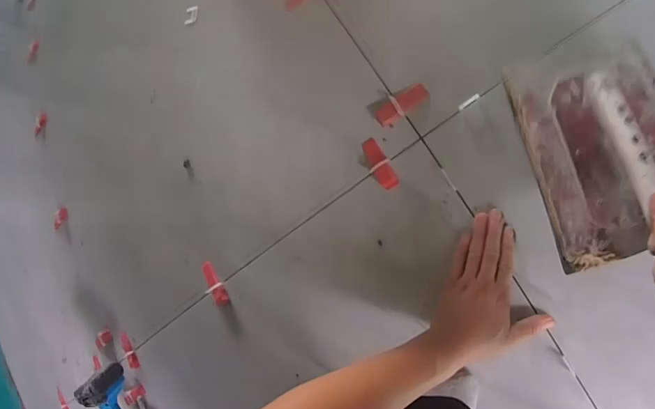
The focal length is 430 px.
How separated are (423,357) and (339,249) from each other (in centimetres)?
20.3

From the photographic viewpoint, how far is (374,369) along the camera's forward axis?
0.389m

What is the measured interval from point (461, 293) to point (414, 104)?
0.246 meters

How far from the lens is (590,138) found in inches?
13.06

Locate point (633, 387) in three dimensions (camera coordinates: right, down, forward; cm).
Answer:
(37.2, 24.3, 40.4)

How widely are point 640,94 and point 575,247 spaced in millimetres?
164

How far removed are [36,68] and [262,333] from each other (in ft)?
3.217

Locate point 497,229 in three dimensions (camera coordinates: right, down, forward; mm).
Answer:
(201, 31, 482)

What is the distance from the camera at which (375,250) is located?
555 millimetres

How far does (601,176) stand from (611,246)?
0.068m

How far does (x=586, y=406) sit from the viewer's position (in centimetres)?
43.1

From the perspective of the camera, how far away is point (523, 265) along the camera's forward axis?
0.470 m

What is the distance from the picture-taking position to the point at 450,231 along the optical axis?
51.8cm

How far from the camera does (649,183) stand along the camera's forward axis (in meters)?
0.285

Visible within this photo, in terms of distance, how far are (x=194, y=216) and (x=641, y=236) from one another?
62.8 centimetres

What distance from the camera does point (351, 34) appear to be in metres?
0.572

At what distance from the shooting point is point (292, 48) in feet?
2.011

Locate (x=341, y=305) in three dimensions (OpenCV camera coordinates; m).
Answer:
(0.016, 0.137, 0.570)
